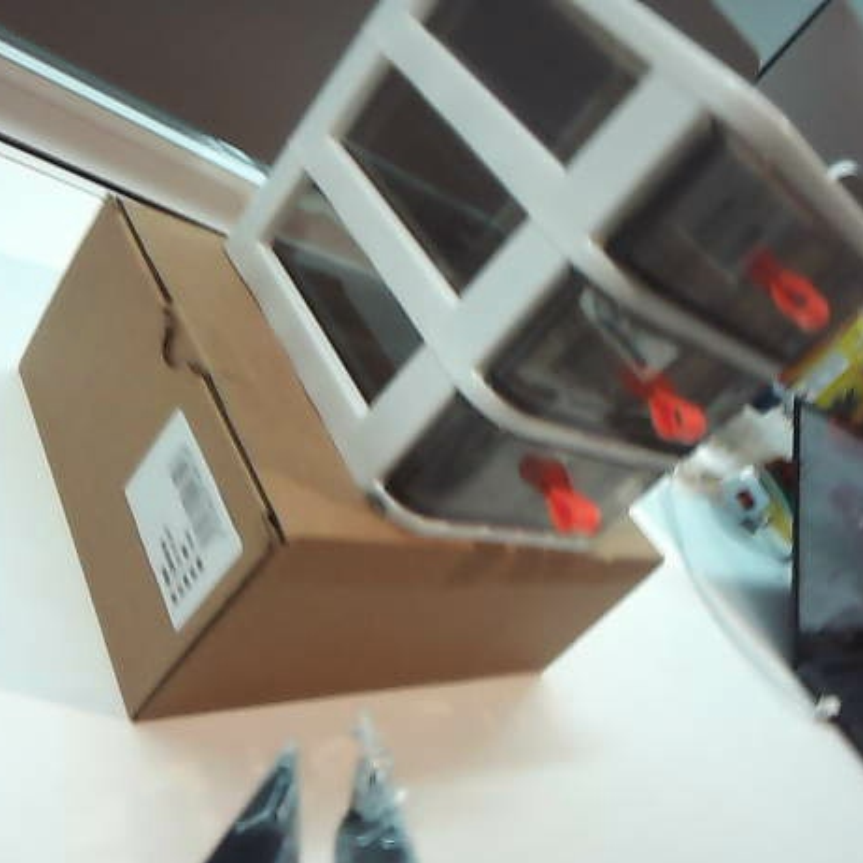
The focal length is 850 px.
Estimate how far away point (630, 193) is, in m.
0.228
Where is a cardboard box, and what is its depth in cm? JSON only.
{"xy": [329, 602], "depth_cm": 27.4}
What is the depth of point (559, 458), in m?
0.309
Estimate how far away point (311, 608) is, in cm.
27.0
